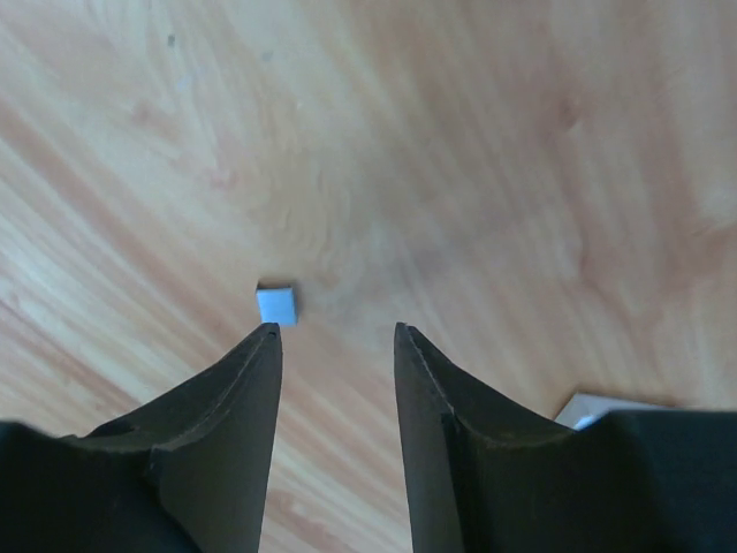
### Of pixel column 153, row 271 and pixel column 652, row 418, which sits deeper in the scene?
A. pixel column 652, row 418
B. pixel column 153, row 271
B

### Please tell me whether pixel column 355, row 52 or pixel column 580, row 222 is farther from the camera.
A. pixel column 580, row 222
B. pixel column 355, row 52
A

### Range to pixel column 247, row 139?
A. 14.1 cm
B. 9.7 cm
A

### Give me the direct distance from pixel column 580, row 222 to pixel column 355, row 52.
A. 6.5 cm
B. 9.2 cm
B

